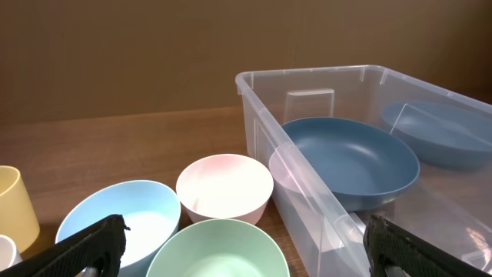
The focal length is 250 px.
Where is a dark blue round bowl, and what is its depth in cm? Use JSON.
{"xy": [364, 164], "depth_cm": 37.3}
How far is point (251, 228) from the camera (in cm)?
24.6
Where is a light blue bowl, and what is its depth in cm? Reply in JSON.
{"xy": [141, 199], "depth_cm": 31.3}
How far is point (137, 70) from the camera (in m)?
0.54
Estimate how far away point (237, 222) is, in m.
0.25
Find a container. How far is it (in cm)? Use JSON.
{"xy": [440, 210], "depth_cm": 32.9}
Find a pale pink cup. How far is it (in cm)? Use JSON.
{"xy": [224, 185], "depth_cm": 35.8}
